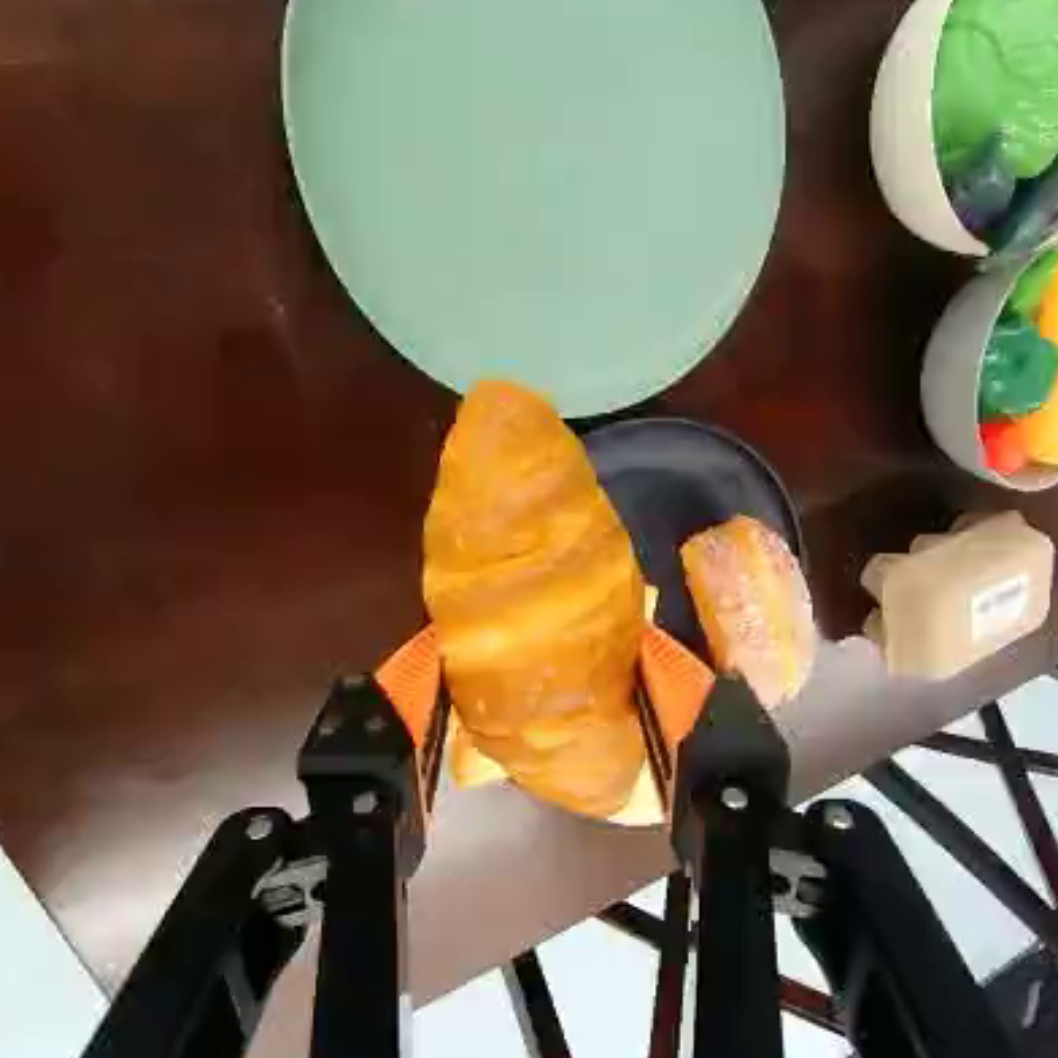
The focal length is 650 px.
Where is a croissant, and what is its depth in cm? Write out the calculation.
Location: (530, 557)
Edges: (529, 391), (536, 791)
Size in the image = √((536 − 529)² + (791 − 391)²) = 400 px
Physical size ≈ 11.0 cm
Distance from the camera = focal length × physical size ÷ size in the image = 650 × 11.0 ÷ 400 = 17.9 cm
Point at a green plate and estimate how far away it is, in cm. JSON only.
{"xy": [535, 93], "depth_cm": 30.6}
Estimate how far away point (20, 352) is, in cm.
25.9
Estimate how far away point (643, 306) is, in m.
0.36
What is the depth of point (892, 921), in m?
0.10
